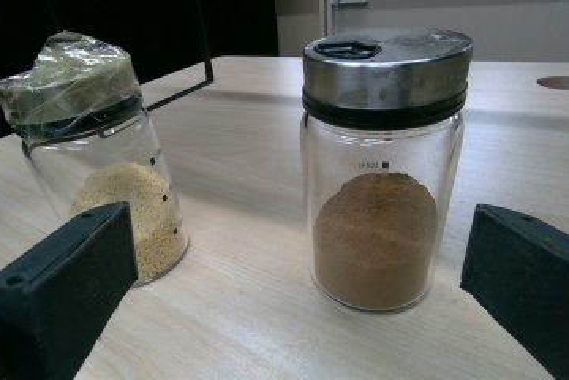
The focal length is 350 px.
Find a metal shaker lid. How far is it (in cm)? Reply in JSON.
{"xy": [388, 73], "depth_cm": 9.8}
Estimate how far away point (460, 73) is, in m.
0.10
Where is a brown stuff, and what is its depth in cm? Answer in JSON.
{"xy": [375, 225], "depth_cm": 12.6}
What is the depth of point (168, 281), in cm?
18.5
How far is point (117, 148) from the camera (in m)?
0.15
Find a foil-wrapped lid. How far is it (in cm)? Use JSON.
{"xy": [78, 86], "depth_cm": 13.2}
